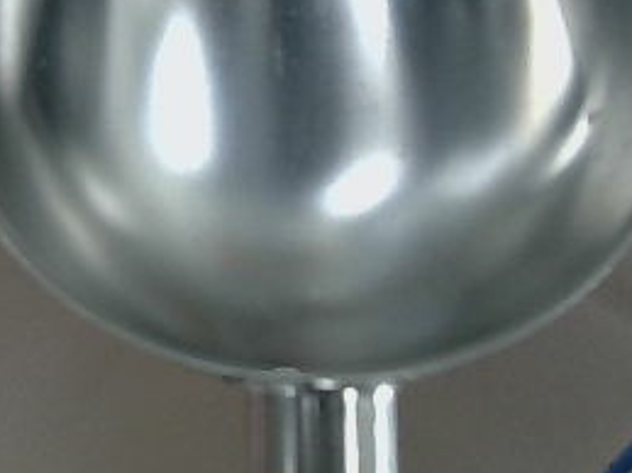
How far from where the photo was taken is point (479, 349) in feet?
0.425

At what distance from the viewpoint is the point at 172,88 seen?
11.2cm

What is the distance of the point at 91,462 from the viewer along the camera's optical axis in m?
0.398

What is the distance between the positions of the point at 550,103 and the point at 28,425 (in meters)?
0.302

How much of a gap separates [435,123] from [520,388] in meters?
0.323

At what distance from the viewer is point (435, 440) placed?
42.7cm

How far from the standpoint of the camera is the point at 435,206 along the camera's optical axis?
116 mm

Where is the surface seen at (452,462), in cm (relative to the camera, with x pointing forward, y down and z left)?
(43.3, 8.4, -5.1)

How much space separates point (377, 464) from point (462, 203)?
0.030m

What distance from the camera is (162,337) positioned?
4.96 inches

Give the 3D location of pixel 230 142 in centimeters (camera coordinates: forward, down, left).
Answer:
(11.1, -0.9, 0.8)

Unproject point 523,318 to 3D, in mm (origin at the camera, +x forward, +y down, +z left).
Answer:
(131, 9, -23)

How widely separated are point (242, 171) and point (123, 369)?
28.4cm

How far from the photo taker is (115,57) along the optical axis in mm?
114

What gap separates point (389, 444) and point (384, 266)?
0.022 metres

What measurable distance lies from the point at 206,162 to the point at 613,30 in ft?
0.166

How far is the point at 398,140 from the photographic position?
0.113 meters

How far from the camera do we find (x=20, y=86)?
0.394 ft
